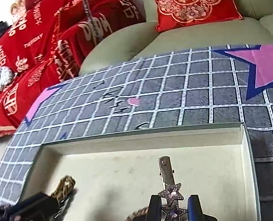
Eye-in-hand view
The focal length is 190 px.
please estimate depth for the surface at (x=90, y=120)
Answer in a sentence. It's roughly 32 cm from the lens.
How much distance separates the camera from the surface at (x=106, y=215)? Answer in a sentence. The surface at (x=106, y=215) sits about 18 cm away.
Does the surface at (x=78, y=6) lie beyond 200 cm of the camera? No.
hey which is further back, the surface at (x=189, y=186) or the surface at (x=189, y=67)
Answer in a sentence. The farther one is the surface at (x=189, y=67).
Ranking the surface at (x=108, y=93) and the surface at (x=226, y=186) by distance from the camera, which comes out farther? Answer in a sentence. I think the surface at (x=108, y=93).
